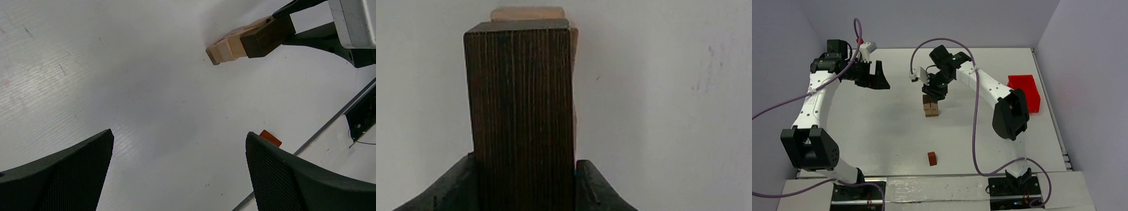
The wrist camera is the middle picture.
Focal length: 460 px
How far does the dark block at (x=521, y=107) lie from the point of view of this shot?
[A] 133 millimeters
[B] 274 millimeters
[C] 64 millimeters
A

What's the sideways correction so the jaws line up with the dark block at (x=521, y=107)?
Left by 1 millimeter

